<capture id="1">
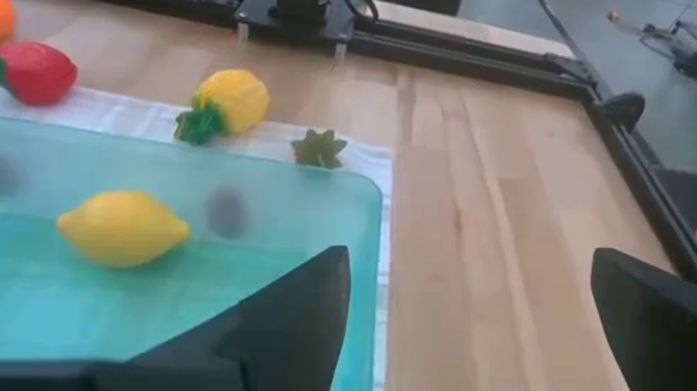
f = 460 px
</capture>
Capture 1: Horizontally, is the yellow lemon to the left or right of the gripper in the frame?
Left.

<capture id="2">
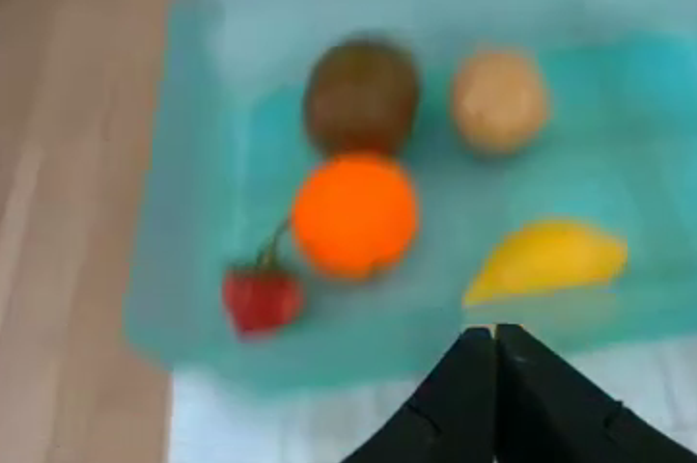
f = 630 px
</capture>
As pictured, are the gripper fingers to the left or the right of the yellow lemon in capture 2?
Left.

